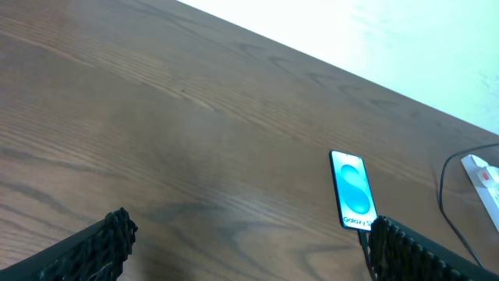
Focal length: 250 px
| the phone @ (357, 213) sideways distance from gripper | right by 18 centimeters |
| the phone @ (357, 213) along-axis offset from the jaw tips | 27 centimeters |
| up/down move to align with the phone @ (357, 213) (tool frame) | down by 23 centimeters |
